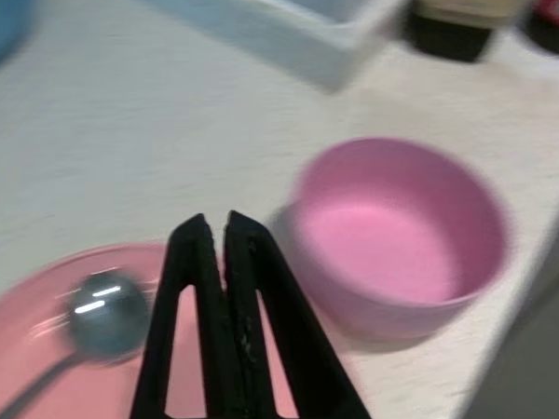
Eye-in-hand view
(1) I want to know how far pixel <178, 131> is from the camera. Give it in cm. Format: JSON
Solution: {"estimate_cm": 42.8}
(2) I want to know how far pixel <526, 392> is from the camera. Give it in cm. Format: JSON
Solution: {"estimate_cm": 64.3}
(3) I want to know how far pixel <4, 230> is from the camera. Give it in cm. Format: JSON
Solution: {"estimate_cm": 35.0}
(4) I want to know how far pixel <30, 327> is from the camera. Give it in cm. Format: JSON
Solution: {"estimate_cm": 29.8}
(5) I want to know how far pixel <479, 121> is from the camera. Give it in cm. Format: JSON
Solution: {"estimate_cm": 48.1}
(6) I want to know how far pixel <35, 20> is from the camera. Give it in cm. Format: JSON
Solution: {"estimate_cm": 47.5}
